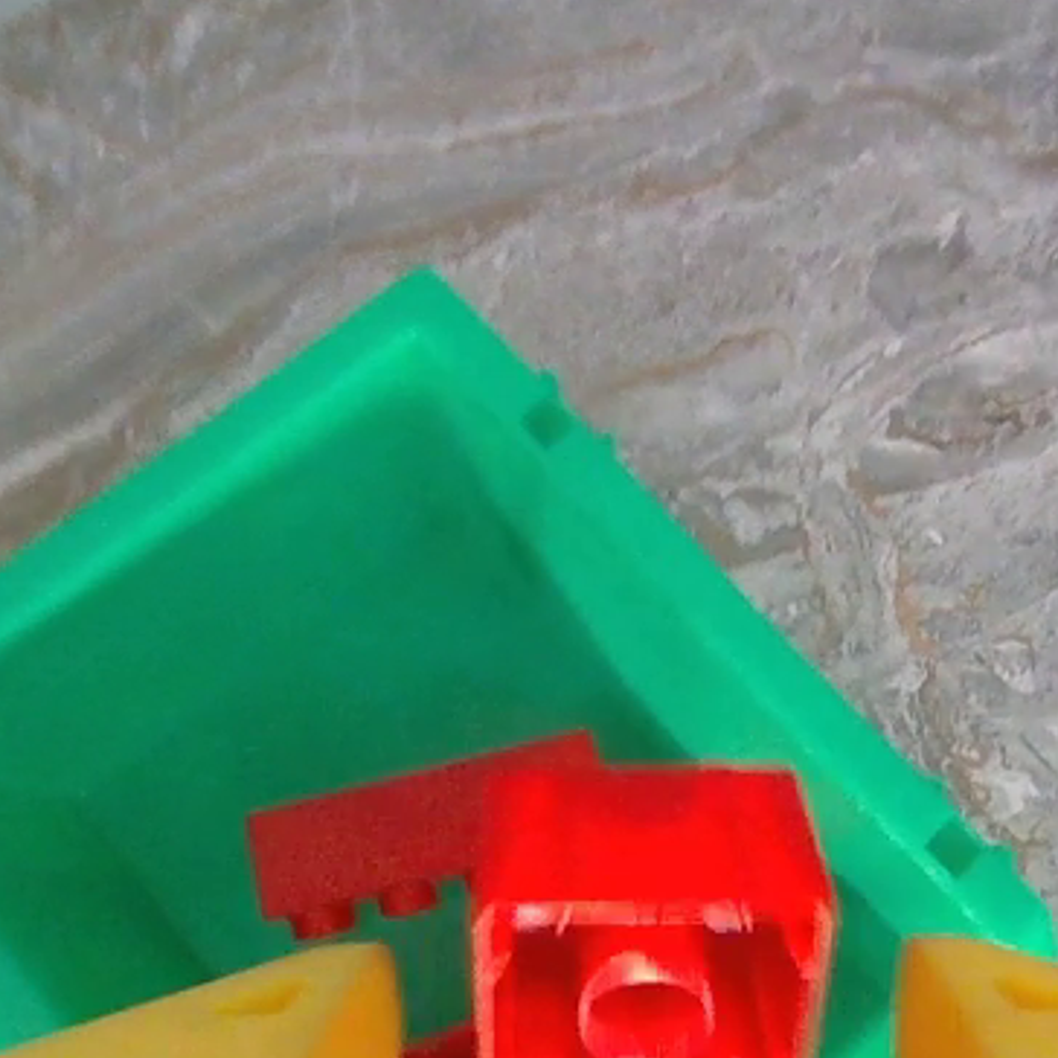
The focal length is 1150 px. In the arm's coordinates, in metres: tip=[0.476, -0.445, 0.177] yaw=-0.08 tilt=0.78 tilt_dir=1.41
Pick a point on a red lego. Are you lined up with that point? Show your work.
Red lego: pixel (652, 1012)
Where the gripper would land if lowered vertically: (640, 1003)
Gap right in the image ~ 0.000 m
Gap up in the image ~ 0.000 m
Image right, in the arm's axes = (cos(yaw), sin(yaw)) = (cos(-0.08), sin(-0.08)) = (0.997, -0.080)
Image up, in the arm's axes = (-sin(yaw), cos(yaw)) = (0.080, 0.997)
Move = gap right * image right + gap up * image up = 0.000 * (0.997, -0.080) + 0.000 * (0.080, 0.997) = (0.000, 0.000) m
Target = tip + move = (0.476, -0.445) + (0.000, 0.000) = (0.476, -0.445) m
Distance to move = sqrt(0.000**2 + 0.000**2) = 0.000 m
Lined up (within 0.02 m)? 0.000 < 0.02, so yes
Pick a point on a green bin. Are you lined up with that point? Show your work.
Green bin: pixel (263, 603)
Where the gripper would land if lowered vertically: (640, 1003)
Gap right in the image ~ -0.063 m
Gap up in the image ~ 0.068 m
Image right, in the arm's axes = (cos(yaw), sin(yaw)) = (cos(-0.08), sin(-0.08)) = (0.997, -0.080)
Image up, in the arm's axes = (-sin(yaw), cos(yaw)) = (0.080, 0.997)
Move = gap right * image right + gap up * image up = -0.063 * (0.997, -0.080) + 0.068 * (0.080, 0.997) = (-0.057, 0.073) m
Target = tip + move = (0.476, -0.445) + (-0.057, 0.073) = (0.419, -0.372) m
Distance to move = sqrt((-0.057)**2 + 0.073**2) = 0.093 m
Lined up (within 0.02 m)? 0.093 >= 0.02, so no
